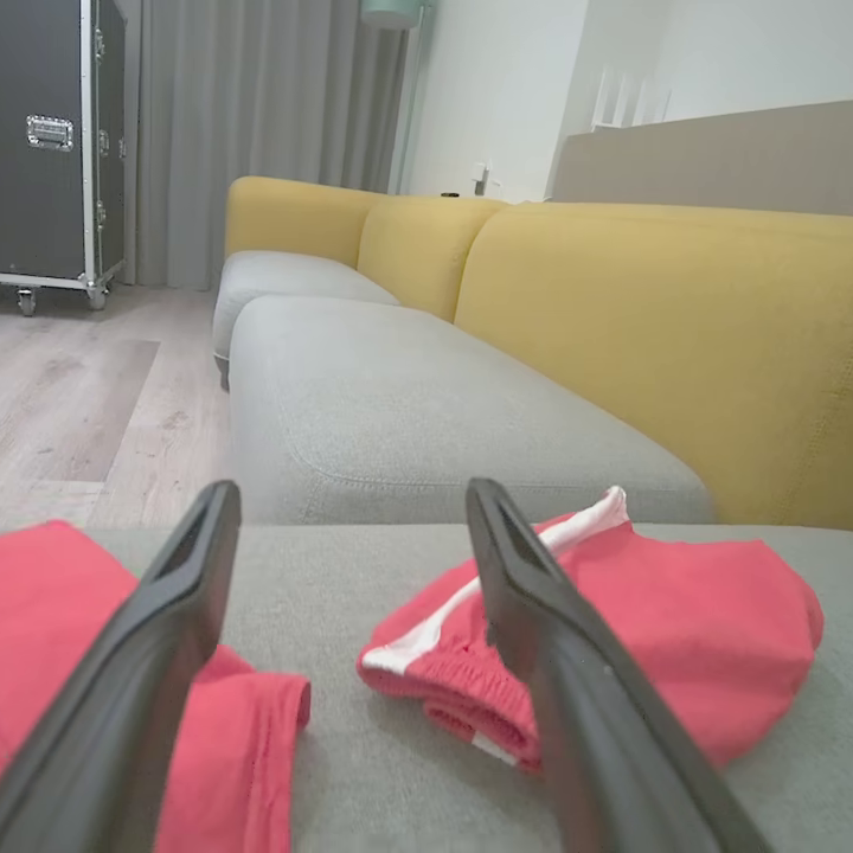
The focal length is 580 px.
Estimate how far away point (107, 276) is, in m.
2.541
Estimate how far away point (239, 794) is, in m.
0.195
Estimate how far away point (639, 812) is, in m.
0.055
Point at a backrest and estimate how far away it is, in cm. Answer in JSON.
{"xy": [794, 341], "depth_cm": 68.6}
